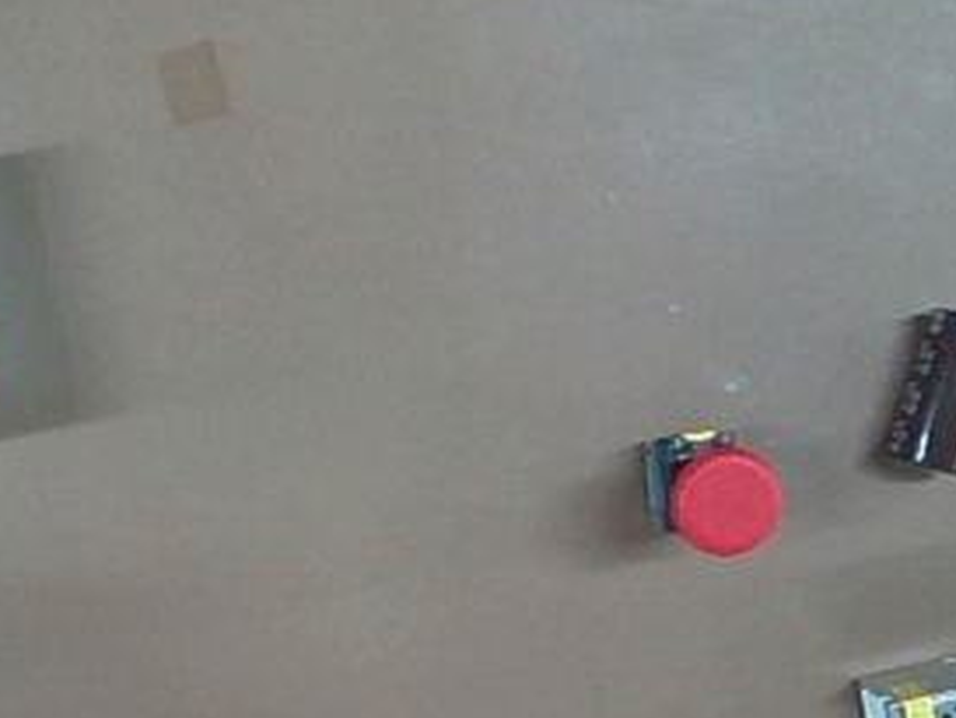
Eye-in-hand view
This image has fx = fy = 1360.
width of the red button located at (x=730, y=499): 3.8 cm
